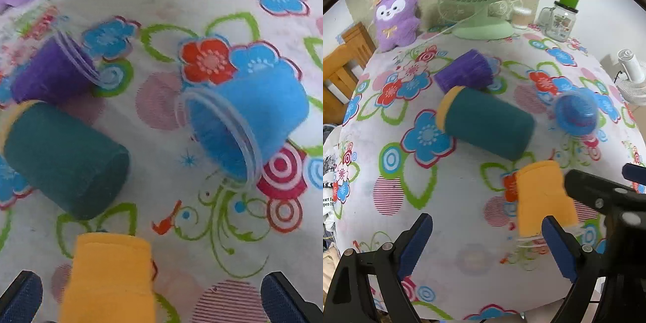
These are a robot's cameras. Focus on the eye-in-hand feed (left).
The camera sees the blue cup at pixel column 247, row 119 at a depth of 145 mm.
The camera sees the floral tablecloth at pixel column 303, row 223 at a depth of 180 mm.
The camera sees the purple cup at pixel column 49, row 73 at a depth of 212 mm.
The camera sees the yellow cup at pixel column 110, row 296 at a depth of 138 mm.
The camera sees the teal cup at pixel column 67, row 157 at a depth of 178 mm.
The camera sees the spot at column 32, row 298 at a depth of 90 mm.
